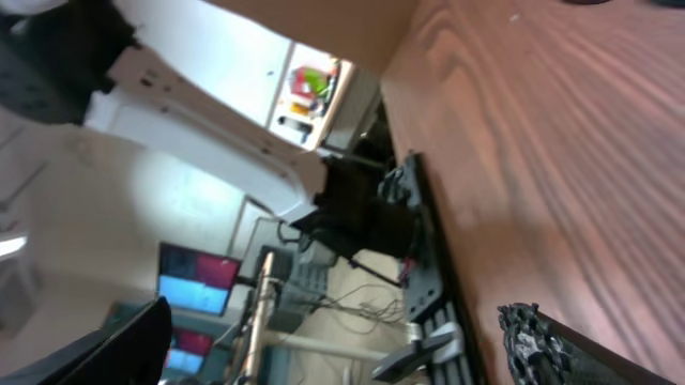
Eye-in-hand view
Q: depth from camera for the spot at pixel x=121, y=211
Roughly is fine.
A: around 285 cm
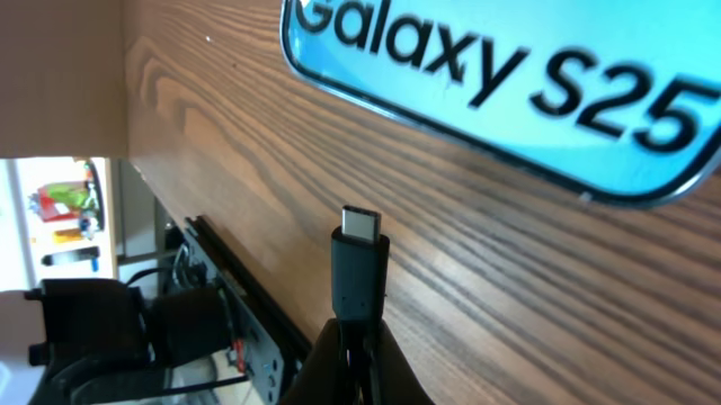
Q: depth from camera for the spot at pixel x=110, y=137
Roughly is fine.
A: around 67 cm
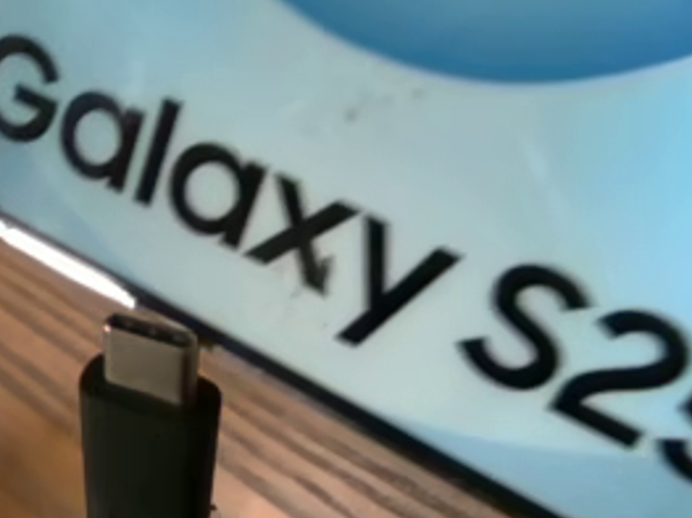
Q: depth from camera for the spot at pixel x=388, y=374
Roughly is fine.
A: around 6 cm
